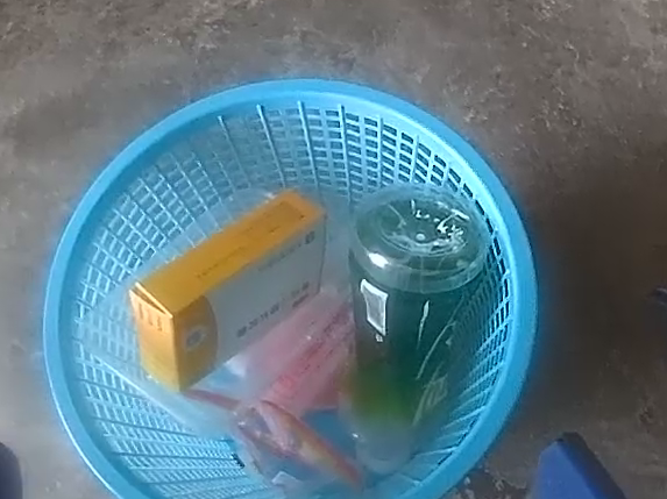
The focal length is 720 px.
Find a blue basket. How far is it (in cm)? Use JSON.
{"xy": [190, 176], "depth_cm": 42.5}
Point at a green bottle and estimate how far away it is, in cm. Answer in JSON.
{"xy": [423, 244], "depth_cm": 34.7}
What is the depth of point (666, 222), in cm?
54.2
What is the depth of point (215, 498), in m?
0.365
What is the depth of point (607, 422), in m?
0.493
